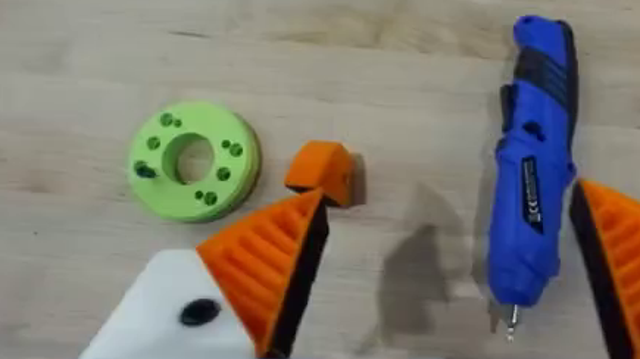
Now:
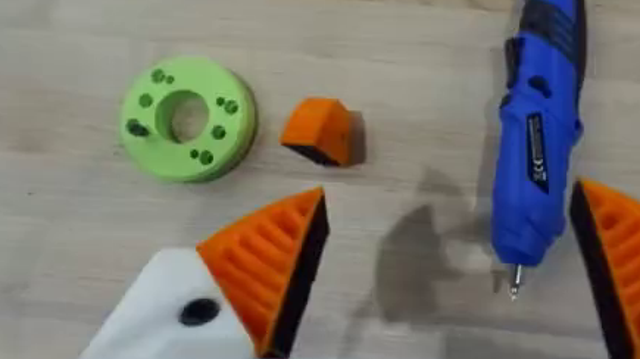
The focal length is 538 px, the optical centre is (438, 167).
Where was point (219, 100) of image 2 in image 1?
[225, 143]
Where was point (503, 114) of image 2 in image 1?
[499, 157]
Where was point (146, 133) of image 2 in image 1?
[153, 174]
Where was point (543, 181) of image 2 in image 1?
[538, 222]
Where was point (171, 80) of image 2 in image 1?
[179, 123]
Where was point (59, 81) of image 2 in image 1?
[69, 124]
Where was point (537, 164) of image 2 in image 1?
[532, 205]
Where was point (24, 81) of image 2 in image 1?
[35, 124]
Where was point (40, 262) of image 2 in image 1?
[42, 302]
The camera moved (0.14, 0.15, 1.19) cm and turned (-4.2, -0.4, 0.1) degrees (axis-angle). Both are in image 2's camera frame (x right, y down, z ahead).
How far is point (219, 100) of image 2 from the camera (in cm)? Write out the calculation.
Match in image 1: (225, 143)
Lens distortion: small
Without the rotation = (225, 143) rotated by (4.2, 0.4, -0.1) degrees = (228, 104)
Disparity in x = 228 - 219 = 9 px, too small to triangulate
Depth ~ 37.7 cm
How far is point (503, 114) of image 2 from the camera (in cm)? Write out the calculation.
Match in image 1: (499, 157)
Lens distortion: small
Without the rotation = (499, 157) rotated by (4.2, 0.4, -0.1) degrees = (503, 117)
Disparity in y = 117 - 114 = 3 px, too small to triangulate
Depth ~ 35.4 cm
